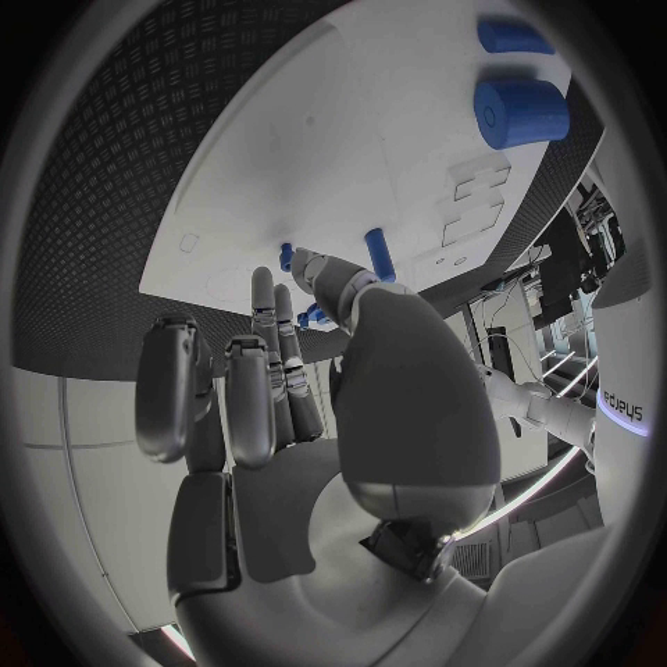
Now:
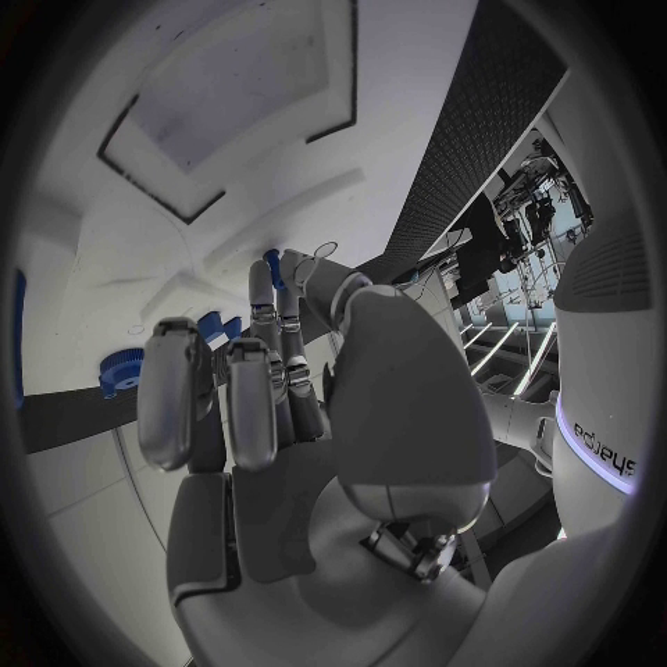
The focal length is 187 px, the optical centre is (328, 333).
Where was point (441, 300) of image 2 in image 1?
[522, 315]
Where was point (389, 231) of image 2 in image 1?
[489, 251]
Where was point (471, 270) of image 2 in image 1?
[553, 286]
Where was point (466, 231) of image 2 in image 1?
[545, 247]
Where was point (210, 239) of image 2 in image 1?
[424, 246]
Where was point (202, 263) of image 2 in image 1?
[414, 256]
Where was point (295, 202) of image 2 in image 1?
[459, 238]
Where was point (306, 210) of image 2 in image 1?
[461, 242]
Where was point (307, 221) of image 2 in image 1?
[459, 246]
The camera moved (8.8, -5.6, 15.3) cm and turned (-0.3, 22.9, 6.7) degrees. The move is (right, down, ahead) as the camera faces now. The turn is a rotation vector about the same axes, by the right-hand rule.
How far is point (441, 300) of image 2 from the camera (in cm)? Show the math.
Match in image 1: (522, 315)
Lens distortion: too large to triangulate
Depth by eye ≈ 124.3 cm
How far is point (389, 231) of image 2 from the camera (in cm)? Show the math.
Match in image 1: (489, 251)
Lens distortion: too large to triangulate
Depth by eye ≈ 19.7 cm
